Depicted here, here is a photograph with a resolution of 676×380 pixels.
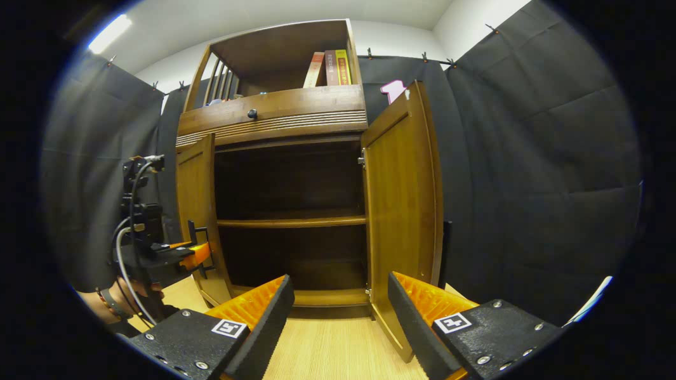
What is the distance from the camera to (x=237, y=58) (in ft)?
2.239

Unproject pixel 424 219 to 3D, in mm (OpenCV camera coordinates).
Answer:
(99, 39, 215)

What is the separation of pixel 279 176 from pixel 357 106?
54.4cm

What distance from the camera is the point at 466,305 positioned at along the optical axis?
0.077 m

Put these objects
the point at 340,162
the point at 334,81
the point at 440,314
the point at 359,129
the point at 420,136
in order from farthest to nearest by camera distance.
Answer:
the point at 340,162, the point at 334,81, the point at 359,129, the point at 420,136, the point at 440,314

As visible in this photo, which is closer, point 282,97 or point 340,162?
point 282,97

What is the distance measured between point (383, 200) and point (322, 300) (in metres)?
0.432

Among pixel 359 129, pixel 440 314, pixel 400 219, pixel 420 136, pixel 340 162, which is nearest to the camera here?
pixel 440 314

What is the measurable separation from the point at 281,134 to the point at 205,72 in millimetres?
1277

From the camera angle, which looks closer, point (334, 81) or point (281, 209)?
point (334, 81)

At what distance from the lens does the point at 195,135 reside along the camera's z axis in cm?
48.0

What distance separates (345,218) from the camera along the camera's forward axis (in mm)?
529

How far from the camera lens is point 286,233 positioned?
892 millimetres

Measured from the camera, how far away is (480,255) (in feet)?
2.913

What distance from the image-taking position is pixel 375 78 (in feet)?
3.292

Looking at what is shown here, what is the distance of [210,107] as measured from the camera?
1.584ft

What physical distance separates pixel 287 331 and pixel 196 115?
2.641 ft

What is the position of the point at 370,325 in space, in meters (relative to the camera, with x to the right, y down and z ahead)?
(0.101, 0.465, 0.481)

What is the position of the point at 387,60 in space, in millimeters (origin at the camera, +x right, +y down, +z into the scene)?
(324, -928, 1019)

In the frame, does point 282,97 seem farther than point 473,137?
No

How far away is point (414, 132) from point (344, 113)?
12.08 inches

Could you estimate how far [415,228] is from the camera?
23.9 centimetres

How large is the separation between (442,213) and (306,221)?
0.378 m
